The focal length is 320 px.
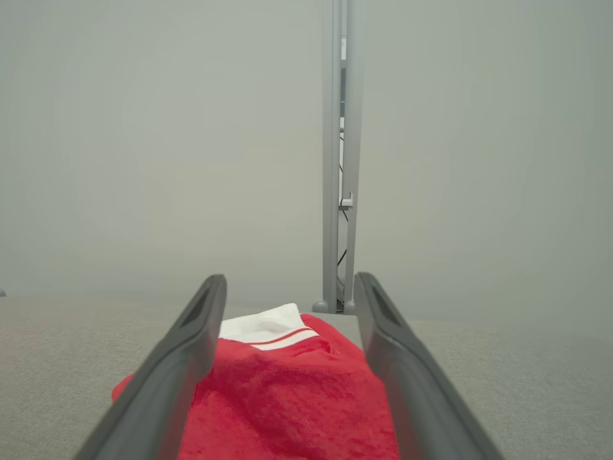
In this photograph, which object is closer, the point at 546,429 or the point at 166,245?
the point at 546,429

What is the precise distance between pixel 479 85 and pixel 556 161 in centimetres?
19.8

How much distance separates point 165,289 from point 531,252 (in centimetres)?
80.7

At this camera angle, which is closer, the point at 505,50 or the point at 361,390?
the point at 361,390

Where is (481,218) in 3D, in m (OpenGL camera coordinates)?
(0.341, 0.022, -0.639)

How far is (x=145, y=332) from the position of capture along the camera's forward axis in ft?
1.255

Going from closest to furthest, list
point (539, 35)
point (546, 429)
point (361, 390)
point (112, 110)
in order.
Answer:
point (361, 390), point (546, 429), point (539, 35), point (112, 110)

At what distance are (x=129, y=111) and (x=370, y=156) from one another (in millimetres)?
519

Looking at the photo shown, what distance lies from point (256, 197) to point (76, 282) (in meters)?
0.540

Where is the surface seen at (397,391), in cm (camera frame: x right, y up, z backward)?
(2.1, -3.8, -7.1)

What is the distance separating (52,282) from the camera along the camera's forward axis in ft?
2.542

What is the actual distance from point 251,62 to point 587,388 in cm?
70.0

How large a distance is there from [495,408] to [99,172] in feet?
2.713

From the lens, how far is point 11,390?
0.275 m

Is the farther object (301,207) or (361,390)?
(301,207)

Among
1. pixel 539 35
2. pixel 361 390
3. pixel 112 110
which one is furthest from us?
pixel 112 110

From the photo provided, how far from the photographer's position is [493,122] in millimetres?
602

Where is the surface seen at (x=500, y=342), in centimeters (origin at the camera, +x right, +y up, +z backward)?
(23.4, -13.6, -38.1)

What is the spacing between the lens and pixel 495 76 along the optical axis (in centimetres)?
58.7

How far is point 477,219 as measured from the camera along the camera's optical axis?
2.101 feet

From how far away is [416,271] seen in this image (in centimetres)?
68.2

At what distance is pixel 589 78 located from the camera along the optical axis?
1.846 ft

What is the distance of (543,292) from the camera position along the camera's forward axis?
0.649m
